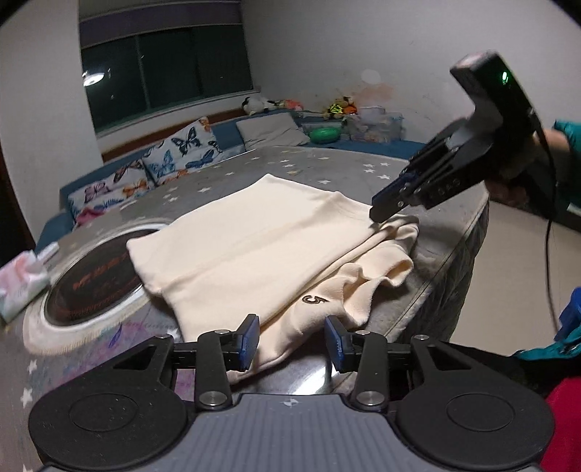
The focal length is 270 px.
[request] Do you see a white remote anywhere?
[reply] No
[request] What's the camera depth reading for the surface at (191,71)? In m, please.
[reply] 2.43
